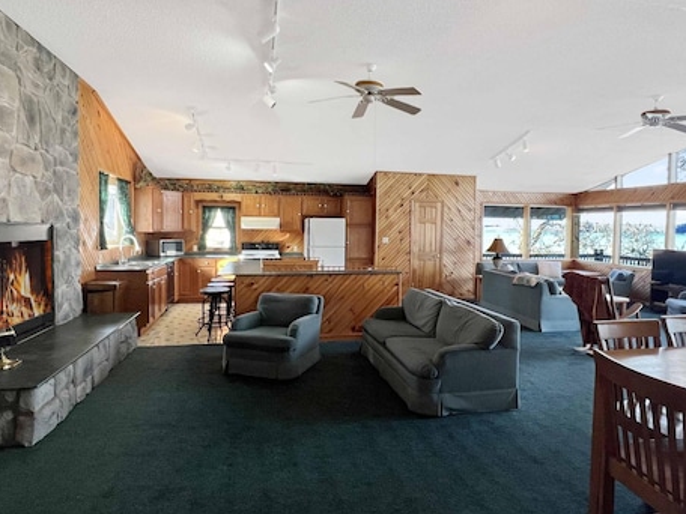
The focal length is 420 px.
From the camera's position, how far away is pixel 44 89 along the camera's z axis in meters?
4.16

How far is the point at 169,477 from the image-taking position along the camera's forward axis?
258 cm

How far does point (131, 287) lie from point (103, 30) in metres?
3.28

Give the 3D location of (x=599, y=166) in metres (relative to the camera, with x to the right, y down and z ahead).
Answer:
(5.35, -1.91, 8.45)

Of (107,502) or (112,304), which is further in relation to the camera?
(112,304)

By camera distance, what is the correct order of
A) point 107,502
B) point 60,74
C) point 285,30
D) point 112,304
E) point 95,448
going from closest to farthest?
point 107,502 → point 95,448 → point 285,30 → point 60,74 → point 112,304

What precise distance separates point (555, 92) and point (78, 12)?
531cm

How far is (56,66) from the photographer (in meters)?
4.40

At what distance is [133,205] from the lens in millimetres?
7233

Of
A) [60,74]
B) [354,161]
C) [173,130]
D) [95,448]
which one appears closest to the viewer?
[95,448]

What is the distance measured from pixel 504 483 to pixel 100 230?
5.72 m

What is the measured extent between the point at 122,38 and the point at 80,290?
2948mm

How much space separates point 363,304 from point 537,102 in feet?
12.1

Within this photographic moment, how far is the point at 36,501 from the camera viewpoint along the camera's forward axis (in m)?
2.34

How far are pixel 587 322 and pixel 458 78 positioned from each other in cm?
339

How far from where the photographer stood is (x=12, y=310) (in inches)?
151

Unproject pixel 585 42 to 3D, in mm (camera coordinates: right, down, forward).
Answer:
(2470, -2182, 4072)

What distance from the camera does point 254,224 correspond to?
9.02 meters

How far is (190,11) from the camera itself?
3.48 metres

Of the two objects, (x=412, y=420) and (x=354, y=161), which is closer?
(x=412, y=420)

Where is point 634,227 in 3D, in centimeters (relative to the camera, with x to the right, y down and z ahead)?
(649, -67, 908)

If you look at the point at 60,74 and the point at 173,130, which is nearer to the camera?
the point at 60,74

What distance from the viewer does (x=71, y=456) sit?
280 cm
